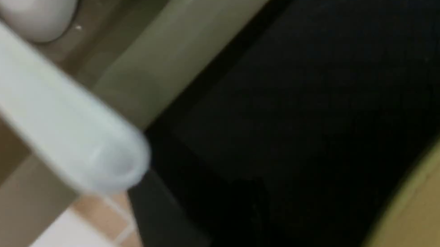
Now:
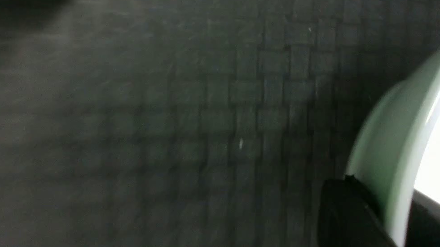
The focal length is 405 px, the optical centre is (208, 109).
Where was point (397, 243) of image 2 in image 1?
on the gripper
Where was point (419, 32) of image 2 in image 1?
out of view
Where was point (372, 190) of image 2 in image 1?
on the gripper
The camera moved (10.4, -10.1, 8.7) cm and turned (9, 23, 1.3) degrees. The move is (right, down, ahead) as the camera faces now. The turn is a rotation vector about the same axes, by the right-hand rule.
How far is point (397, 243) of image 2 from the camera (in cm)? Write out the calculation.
Match in image 1: it moves with the camera, so can't triangulate
Depth ≈ 9.1 cm
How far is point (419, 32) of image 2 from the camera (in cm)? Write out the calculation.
Match in image 1: out of view, so can't triangulate
Depth ≈ 15.7 cm
